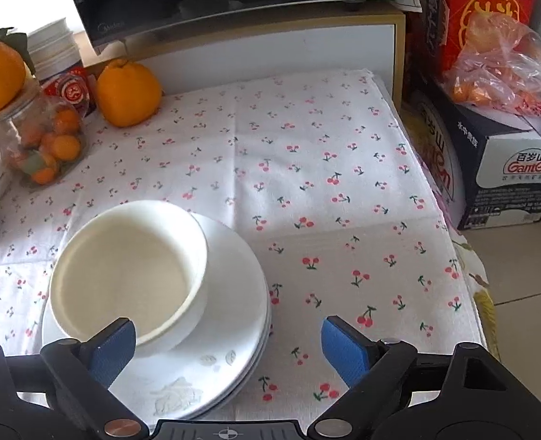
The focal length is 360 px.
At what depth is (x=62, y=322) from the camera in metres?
0.191

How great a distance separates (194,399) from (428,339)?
6.65 inches

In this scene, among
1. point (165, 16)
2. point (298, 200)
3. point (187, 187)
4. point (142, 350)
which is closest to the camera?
point (142, 350)

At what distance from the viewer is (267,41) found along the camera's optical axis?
487mm

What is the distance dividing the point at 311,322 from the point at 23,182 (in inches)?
17.00

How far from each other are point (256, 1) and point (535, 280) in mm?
689

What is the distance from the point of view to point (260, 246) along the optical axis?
0.311 metres

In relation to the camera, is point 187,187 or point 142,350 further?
point 187,187

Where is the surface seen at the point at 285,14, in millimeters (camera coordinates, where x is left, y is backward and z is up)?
(-30, -482, 311)

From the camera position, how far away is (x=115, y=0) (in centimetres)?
37.5

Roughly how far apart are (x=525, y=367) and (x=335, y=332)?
23.33 inches

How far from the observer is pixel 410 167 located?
0.348 meters

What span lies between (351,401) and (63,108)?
1.594ft

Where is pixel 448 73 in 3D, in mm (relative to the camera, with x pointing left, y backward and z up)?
(-343, -583, 277)

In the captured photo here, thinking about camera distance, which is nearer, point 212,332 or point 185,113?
point 212,332

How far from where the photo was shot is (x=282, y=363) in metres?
0.241

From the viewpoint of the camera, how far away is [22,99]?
0.343 meters

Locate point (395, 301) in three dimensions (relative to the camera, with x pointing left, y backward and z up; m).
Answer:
(-0.097, -0.261, -0.061)

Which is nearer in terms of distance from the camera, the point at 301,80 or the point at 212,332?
the point at 212,332

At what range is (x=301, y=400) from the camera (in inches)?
8.73

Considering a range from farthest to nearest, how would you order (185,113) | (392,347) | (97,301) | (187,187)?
(185,113)
(187,187)
(97,301)
(392,347)

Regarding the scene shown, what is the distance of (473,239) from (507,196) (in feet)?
0.382

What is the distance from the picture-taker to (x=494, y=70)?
0.498m
